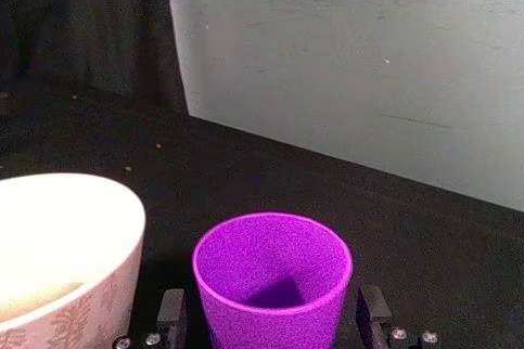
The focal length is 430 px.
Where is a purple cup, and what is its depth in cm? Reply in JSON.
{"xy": [272, 272], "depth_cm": 21.1}
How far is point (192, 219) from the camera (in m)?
0.366
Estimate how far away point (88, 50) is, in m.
0.905
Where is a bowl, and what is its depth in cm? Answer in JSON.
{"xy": [17, 268], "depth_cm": 26.0}
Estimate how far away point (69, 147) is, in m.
0.499
